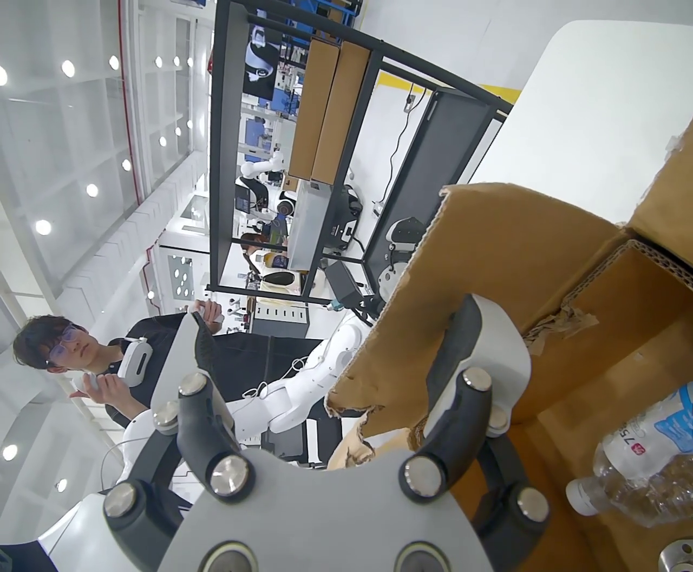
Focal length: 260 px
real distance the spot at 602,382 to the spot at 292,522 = 13in
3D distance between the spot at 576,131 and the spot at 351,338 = 17in
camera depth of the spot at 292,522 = 2in
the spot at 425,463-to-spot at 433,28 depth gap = 63in
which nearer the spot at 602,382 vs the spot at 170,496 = the spot at 170,496
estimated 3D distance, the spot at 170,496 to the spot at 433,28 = 98in
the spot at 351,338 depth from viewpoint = 19in
